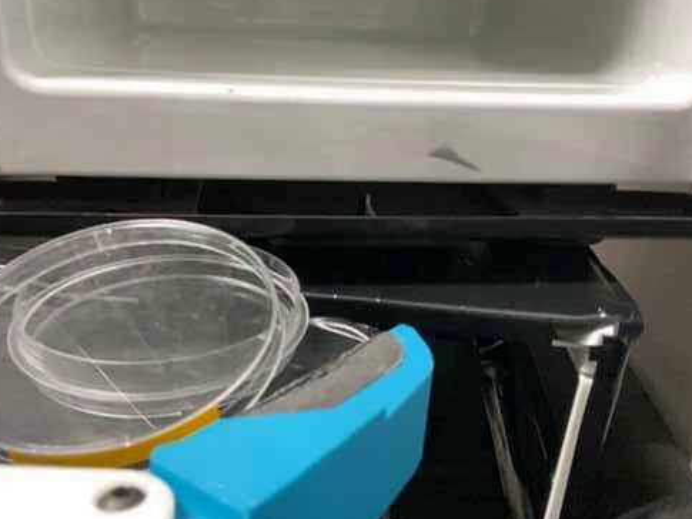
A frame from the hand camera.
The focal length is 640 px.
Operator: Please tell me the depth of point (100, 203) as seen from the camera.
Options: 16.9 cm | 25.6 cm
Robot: 25.6 cm
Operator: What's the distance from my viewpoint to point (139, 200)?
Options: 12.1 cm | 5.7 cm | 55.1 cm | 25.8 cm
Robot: 25.8 cm
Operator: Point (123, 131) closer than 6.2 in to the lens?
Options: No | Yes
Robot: No
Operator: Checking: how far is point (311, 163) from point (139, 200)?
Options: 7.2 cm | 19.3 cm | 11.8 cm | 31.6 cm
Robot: 7.2 cm
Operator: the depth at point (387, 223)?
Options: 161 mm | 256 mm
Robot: 256 mm
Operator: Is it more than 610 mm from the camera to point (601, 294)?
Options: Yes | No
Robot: No
